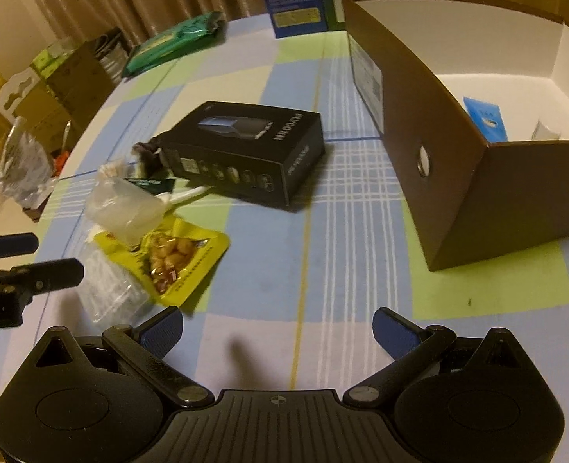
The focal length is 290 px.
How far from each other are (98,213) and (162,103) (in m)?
0.243

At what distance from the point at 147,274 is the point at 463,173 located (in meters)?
0.207

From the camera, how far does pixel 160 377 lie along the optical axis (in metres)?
0.061

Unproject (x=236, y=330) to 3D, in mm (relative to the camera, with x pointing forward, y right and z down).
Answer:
(192, -33, 68)

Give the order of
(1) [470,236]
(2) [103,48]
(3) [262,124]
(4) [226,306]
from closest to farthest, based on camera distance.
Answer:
(1) [470,236], (4) [226,306], (3) [262,124], (2) [103,48]

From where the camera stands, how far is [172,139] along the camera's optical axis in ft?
0.767

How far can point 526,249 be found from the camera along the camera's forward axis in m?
0.168

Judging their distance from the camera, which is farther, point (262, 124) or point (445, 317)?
point (262, 124)

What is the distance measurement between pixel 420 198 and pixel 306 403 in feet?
0.527

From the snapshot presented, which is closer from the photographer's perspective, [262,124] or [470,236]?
[470,236]

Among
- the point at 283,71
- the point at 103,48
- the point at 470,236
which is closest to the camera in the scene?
the point at 470,236

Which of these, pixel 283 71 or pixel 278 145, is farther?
pixel 283 71

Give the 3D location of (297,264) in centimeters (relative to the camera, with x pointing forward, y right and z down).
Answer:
(21.0, 1.0, 2.4)

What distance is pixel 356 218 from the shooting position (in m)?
0.219

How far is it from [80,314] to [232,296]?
165 millimetres

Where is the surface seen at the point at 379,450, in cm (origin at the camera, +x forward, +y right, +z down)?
(4.0, 1.7, 3.9)

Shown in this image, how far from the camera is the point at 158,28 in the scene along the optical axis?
1.160 meters

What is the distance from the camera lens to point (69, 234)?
0.291 metres

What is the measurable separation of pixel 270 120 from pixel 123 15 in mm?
1512

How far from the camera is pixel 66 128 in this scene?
0.841 meters

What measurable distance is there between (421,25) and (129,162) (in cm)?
38.3

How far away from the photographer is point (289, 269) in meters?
0.209

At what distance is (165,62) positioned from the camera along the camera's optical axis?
48.0 cm
